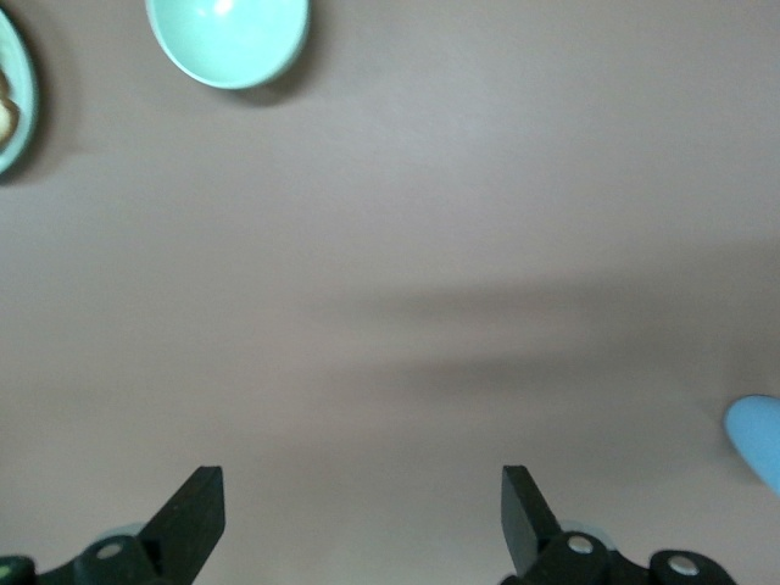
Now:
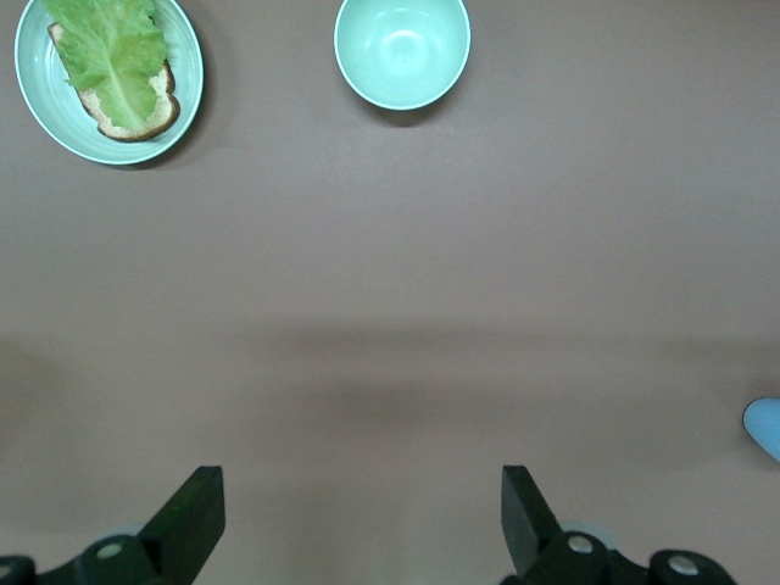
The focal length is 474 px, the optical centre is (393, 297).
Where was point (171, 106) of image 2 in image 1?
[7, 113]
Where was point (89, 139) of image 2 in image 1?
out of view
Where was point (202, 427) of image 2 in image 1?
[111, 456]
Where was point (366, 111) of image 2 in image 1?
[222, 94]
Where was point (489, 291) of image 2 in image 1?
[392, 290]
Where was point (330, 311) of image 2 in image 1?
[220, 325]
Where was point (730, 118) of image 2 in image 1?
[673, 44]
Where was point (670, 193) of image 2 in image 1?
[603, 149]
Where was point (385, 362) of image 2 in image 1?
[287, 378]
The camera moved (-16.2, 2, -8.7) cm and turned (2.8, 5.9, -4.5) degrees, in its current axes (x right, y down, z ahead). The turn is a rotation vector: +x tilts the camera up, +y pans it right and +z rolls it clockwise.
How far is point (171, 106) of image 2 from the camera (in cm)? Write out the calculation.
In image 1: (7, 113)
Lens distortion: small
Without the rotation = (7, 113) rotated by (-2.8, -5.9, 4.5) degrees = (-56, 90)
Shift in x = -56 - 171 = -227 px
Pixels from centre = -56 - 393 = -449 px
Depth = (focal length × move right - pixels from centre × move ahead) / shift = (474 × (-16.2) - (-449) × (-8.7)) / (-227) = (-7678.8 - 3906.3) / (-227) = -11585.1 / (-227) = 51.0 cm
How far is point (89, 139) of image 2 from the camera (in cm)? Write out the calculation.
In image 1: out of view, so can't triangulate
Estimated depth ≈ 52.5 cm
